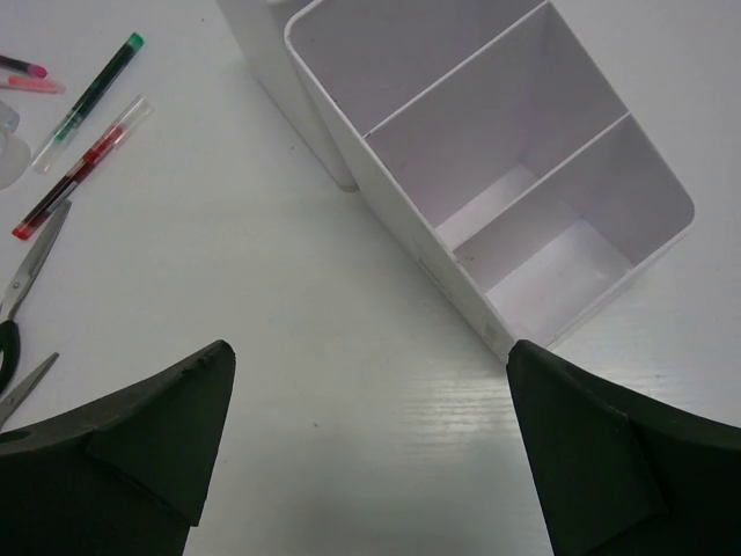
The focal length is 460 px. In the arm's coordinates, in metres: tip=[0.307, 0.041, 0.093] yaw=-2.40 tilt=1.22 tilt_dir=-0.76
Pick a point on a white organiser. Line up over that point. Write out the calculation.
White organiser: at (484, 138)
Spot straight below the gripper: (413, 394)
Offset right in the image ≈ 0.049 m
Offset up in the image ≈ 0.113 m
Image right, in the arm's axes = (cos(yaw), sin(yaw)) = (cos(-2.40), sin(-2.40)) = (-0.737, -0.675)
Image up, in the arm's axes = (-sin(yaw), cos(yaw)) = (0.675, -0.737)
Move = offset right * image right + offset up * image up = 0.049 * (-0.737, -0.675) + 0.113 * (0.675, -0.737) = (0.040, -0.116) m
Target = tip + move = (0.307, 0.041) + (0.040, -0.116) = (0.347, -0.075) m
Length of the move = sqrt(0.040^2 + (-0.116)^2) = 0.123 m
Lined up to begin with (within 0.02 m)? 0.123 >= 0.02, so no
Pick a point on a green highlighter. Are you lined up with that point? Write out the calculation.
Green highlighter: at (60, 138)
Spot straight below the gripper: (413, 394)
Offset right in the image ≈ -0.270 m
Offset up in the image ≈ 0.208 m
Image right, in the arm's axes = (cos(yaw), sin(yaw)) = (cos(-2.40), sin(-2.40)) = (-0.737, -0.675)
Image up, in the arm's axes = (-sin(yaw), cos(yaw)) = (0.675, -0.737)
Move = offset right * image right + offset up * image up = -0.270 * (-0.737, -0.675) + 0.208 * (0.675, -0.737) = (0.339, 0.029) m
Target = tip + move = (0.307, 0.041) + (0.339, 0.029) = (0.646, 0.070) m
Length of the move = sqrt(0.339^2 + 0.029^2) = 0.340 m
Lined up (within 0.02 m)? 0.340 >= 0.02, so no
